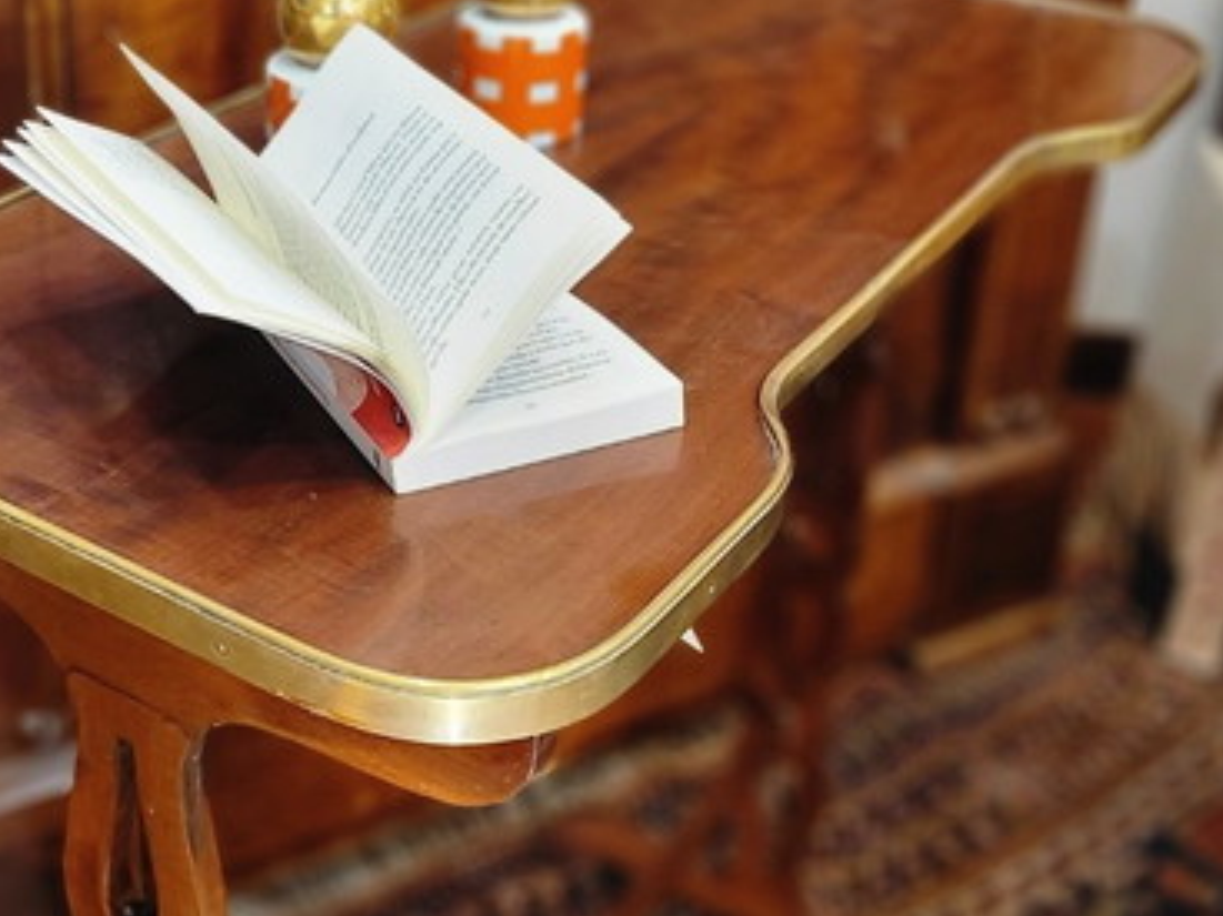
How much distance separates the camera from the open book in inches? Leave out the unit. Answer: 44
